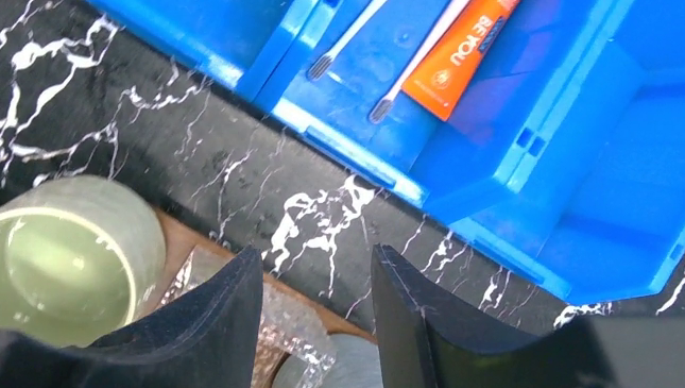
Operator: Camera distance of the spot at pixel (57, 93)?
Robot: 31.2 centimetres.
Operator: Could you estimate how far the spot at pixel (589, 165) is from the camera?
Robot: 43.2 centimetres.
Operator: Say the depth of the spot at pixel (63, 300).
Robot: 29.5 centimetres.
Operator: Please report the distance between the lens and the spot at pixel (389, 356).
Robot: 10.6 centimetres.
